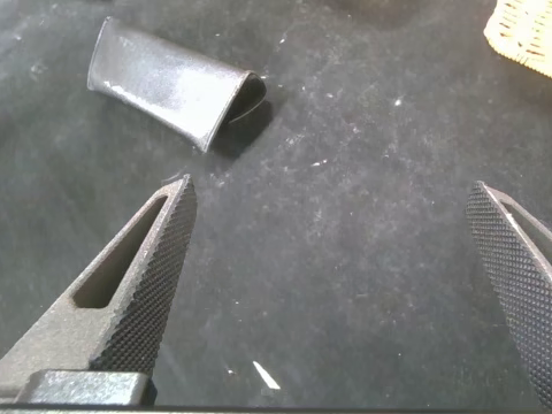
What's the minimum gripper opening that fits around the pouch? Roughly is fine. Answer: 6 centimeters
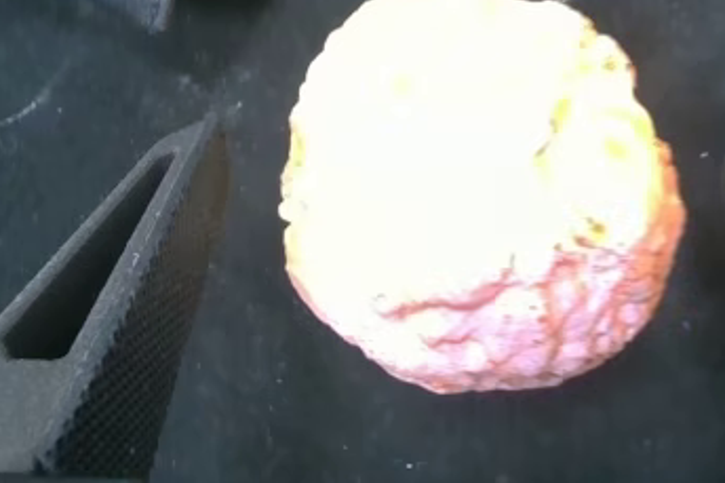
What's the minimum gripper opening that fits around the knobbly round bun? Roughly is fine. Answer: 7 centimeters
